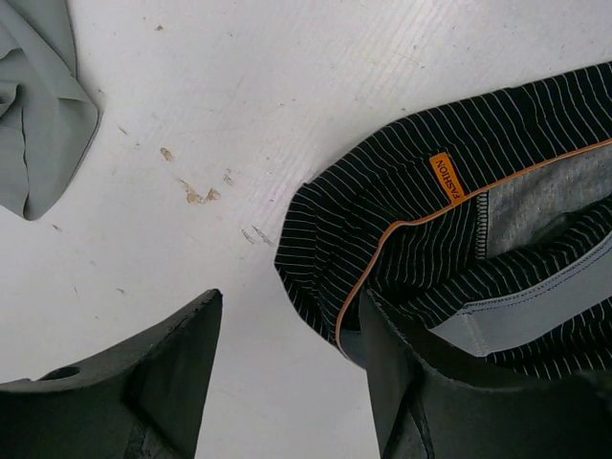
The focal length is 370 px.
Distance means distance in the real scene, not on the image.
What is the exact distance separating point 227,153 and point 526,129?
16.4 cm

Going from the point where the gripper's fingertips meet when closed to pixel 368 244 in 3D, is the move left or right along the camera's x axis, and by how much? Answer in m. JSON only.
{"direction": "right", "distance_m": 0.037}

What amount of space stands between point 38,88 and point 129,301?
0.148 m

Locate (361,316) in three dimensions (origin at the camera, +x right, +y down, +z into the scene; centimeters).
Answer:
(1.9, 3.2, 14.1)

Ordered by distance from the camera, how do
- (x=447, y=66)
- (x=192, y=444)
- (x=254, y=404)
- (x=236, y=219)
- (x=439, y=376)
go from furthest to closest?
(x=254, y=404) > (x=236, y=219) > (x=447, y=66) > (x=192, y=444) > (x=439, y=376)

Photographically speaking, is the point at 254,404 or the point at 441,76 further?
the point at 254,404

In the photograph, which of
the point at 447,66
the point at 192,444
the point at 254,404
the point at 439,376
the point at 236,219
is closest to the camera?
the point at 439,376

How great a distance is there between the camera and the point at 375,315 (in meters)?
0.117

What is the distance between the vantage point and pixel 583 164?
0.611ft

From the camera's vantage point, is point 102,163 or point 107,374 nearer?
point 107,374

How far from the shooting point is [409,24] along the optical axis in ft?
0.620

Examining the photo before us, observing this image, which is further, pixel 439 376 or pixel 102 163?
pixel 102 163

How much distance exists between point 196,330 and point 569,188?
0.191 m

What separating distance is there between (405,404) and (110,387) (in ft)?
0.195

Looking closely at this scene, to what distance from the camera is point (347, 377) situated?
253 mm

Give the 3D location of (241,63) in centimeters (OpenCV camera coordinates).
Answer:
(-4.0, -9.5, 20.8)

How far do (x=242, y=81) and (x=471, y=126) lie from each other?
12.7 cm

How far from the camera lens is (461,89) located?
19.3 centimetres

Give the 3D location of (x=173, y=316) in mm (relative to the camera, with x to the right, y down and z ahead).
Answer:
(-40, 24, 107)

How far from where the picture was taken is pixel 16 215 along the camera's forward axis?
0.259 metres

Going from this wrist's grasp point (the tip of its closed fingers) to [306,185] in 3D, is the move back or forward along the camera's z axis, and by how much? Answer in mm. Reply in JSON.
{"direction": "forward", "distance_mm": 62}

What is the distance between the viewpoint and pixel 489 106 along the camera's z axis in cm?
19.0

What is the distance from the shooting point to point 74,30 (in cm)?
21.7

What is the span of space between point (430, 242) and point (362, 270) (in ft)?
0.146

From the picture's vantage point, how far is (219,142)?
222 millimetres

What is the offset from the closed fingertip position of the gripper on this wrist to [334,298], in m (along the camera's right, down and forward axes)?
(0.020, 0.011, 0.049)

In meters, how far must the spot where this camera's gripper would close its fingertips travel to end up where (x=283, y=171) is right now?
0.095
